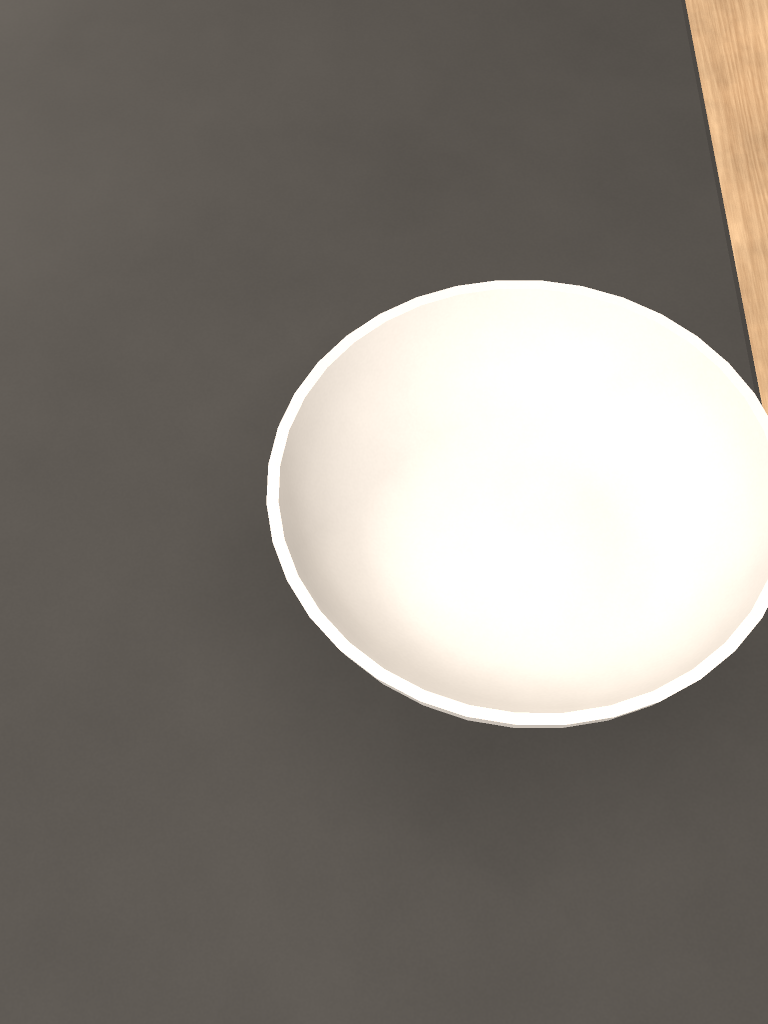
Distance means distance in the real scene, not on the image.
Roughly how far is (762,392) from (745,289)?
111 millimetres

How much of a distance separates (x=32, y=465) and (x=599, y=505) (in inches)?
6.09

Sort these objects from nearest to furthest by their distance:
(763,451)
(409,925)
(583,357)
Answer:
(409,925) → (763,451) → (583,357)

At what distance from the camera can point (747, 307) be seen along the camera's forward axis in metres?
1.417

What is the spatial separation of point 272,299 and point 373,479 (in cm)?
7.5

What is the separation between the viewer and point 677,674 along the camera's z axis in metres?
0.386

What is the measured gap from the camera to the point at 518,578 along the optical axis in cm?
42.4

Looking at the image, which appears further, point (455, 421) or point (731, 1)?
point (731, 1)

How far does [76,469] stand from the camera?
447 millimetres

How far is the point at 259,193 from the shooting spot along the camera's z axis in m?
0.499

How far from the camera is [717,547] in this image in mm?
417

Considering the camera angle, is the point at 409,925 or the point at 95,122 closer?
the point at 409,925

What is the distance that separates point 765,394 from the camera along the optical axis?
136.8cm

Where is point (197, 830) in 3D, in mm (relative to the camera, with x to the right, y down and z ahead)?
(-45, 77, 392)

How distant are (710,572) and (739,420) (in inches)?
1.58

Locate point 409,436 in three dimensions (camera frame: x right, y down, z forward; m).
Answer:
(0.007, -0.020, 0.442)

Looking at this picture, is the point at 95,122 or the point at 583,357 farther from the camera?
the point at 95,122

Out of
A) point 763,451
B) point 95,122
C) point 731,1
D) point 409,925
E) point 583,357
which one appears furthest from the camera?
point 731,1

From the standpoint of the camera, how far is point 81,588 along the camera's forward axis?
42.7 cm

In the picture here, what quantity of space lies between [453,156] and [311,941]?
0.817 feet

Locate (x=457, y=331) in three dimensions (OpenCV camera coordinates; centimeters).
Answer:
(2.0, -4.9, 44.1)

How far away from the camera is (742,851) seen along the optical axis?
389 mm

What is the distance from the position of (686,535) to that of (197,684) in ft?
0.433
